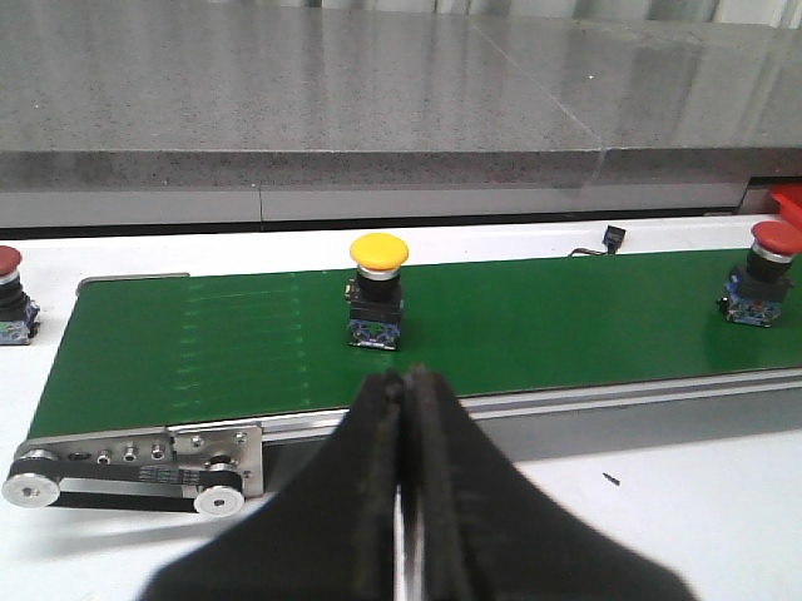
Tell the distance of the fingers tips to the red button seen at (778,237). Roughly is fine.

approximately 44 cm

How far from the tips of my gripper is the green conveyor belt seen at (227,347)? Roughly is fine.

approximately 32 cm

